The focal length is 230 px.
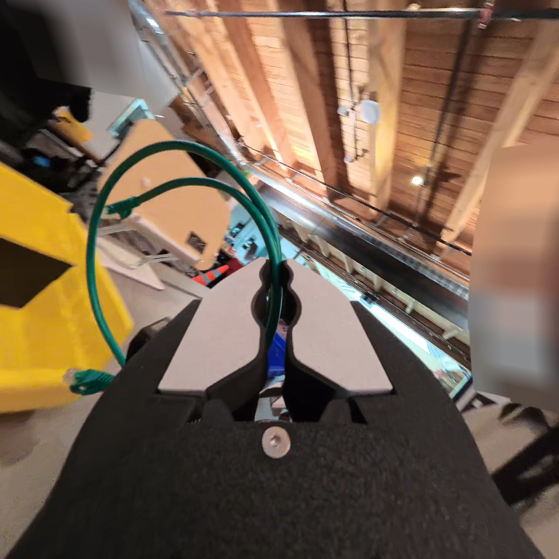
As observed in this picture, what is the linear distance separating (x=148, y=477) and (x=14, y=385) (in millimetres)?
196

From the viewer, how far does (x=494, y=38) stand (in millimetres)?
1829

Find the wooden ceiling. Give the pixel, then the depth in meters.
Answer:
(302, 90), 3.261 meters

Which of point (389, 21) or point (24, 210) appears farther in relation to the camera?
point (389, 21)

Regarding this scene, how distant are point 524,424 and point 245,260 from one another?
14.616 feet

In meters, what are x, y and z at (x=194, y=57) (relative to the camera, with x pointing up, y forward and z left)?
(4.656, 4.918, 1.774)

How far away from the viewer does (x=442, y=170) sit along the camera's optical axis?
10.063 feet

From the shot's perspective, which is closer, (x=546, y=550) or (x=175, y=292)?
(x=546, y=550)

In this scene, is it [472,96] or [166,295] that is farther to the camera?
[472,96]

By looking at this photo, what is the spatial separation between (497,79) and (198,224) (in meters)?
2.934

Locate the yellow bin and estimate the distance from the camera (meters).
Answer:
(45, 272), 0.259 meters

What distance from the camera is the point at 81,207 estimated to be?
2.000 m

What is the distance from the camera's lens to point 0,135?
4.021 feet

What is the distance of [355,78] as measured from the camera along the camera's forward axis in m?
2.905

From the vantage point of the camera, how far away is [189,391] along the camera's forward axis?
6.2 centimetres

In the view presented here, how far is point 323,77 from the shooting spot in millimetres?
3228

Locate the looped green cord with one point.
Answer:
(90,272)

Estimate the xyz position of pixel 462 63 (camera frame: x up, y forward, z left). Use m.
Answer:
(1.919, 2.079, -1.620)

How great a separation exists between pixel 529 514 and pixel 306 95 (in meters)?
4.201

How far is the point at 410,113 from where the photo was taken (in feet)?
9.044
